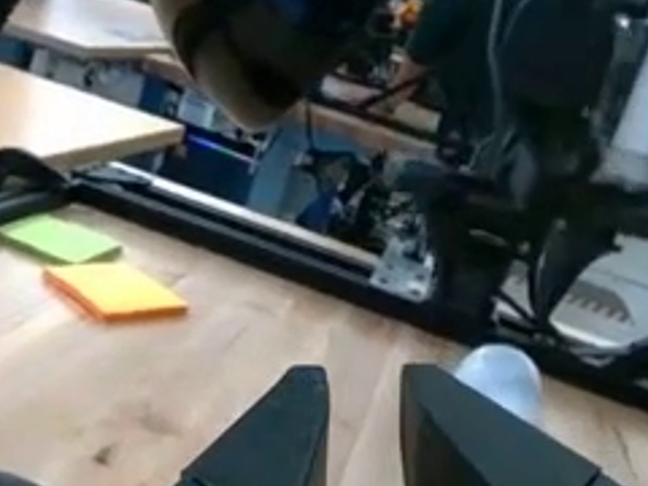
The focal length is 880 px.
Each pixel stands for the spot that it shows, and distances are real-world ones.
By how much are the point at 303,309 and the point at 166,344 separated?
16.4 centimetres

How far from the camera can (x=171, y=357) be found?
556mm

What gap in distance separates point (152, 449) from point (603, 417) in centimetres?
39.4

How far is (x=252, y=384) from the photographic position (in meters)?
0.554

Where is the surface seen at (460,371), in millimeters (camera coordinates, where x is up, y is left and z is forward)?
(-95, -100, 653)

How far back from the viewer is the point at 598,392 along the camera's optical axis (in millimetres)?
737

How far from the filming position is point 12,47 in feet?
7.243

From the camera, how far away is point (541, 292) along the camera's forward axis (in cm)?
61.5

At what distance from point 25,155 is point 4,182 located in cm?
3.0

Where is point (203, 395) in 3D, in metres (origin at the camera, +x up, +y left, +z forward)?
(-0.092, 0.073, 0.523)

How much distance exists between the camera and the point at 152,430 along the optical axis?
0.467m

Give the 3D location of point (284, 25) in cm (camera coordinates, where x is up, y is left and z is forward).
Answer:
(7.5, 1.4, 30.2)

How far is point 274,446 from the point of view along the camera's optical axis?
80 mm

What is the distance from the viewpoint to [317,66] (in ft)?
1.000

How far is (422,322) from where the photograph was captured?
75.5 centimetres
